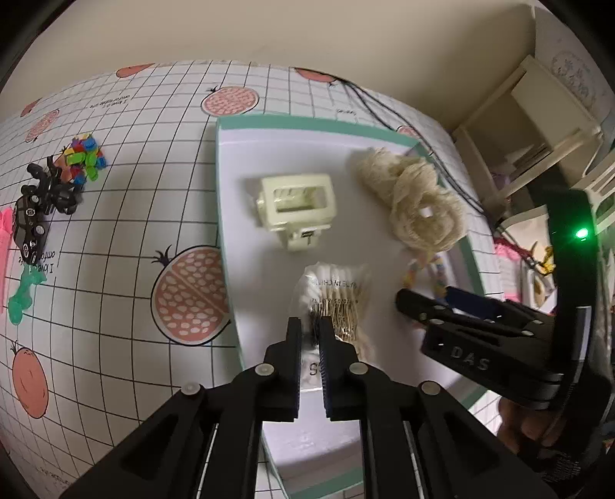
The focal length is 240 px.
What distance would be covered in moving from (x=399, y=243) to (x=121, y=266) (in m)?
0.23

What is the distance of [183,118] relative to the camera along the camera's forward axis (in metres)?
0.18

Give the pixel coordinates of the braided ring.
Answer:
(413, 270)

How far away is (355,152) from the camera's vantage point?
0.23m

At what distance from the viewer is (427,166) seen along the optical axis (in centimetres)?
18.8

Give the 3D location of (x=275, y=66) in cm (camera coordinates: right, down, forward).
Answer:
(-4.5, -29.0, 25.5)

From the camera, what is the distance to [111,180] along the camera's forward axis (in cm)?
14.4

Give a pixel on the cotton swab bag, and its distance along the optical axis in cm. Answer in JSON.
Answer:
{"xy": [334, 303], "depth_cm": 13.0}

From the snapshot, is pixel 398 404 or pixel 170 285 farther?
pixel 170 285

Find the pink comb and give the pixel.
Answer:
[2,253]

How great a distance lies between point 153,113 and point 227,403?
0.28m

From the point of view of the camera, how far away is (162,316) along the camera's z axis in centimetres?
13.2

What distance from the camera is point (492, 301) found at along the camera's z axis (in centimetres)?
15.1

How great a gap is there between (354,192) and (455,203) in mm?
98

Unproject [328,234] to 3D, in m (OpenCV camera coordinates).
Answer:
(0.017, -0.023, 0.185)

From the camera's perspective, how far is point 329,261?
17.7 cm

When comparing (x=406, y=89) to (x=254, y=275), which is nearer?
(x=254, y=275)

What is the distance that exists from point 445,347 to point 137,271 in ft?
0.64

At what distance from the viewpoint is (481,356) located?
7.9 centimetres

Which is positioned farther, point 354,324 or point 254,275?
point 254,275
